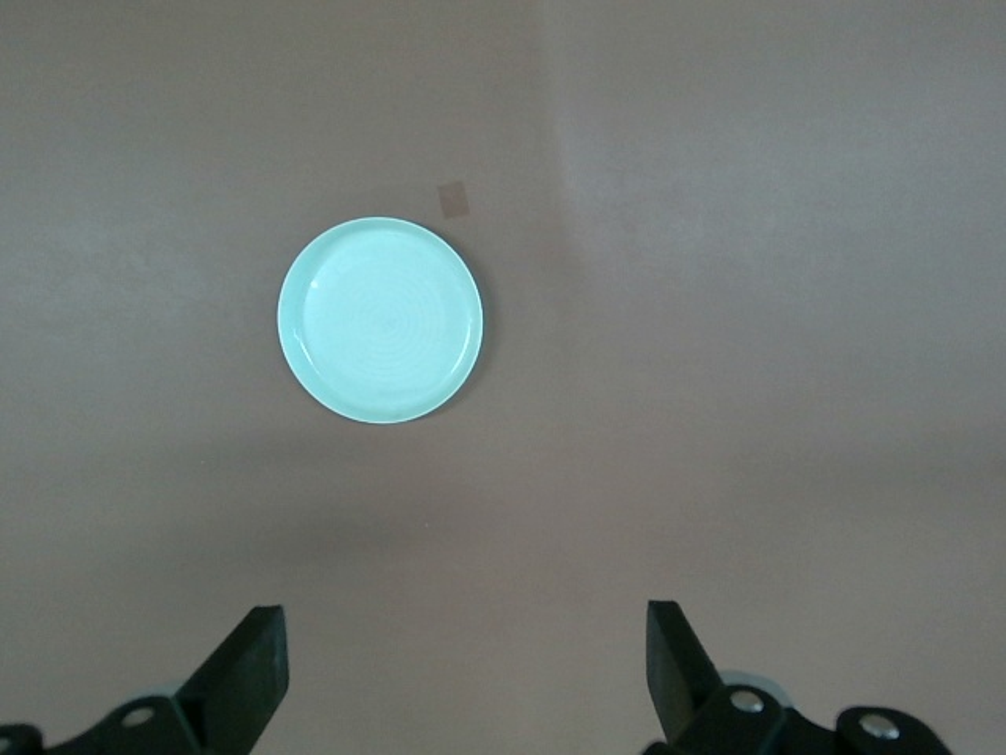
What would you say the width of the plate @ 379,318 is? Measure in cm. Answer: 18.5
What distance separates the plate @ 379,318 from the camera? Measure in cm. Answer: 56.1
